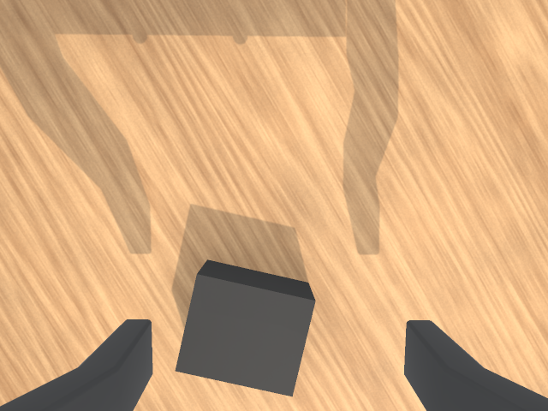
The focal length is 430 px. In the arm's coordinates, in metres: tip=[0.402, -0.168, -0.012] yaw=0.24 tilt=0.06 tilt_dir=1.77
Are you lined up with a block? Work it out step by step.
Block: pixel (246, 328)
Where the gripper would land: (278, 333)
Gap right in the image ≈ -0.012 m
Gap up in the image ≈ 0.002 m
Image right, in the arm's axes = (cos(yaw), sin(yaw)) = (cos(0.24), sin(0.24)) = (0.971, 0.238)
Image up, in the arm's axes = (-sin(yaw), cos(yaw)) = (-0.238, 0.971)
Move = gap right * image right + gap up * image up = -0.012 * (0.971, 0.238) + 0.002 * (-0.238, 0.971) = (-0.012, -0.001) m
Goal = tip + move = (0.402, -0.168) + (-0.012, -0.001) = (0.390, -0.169) m
Distance to move = sqrt((-0.012)^2 + (-0.001)^2) = 0.012 m
Lined up (within 0.02 m)? 0.012 < 0.02, so yes
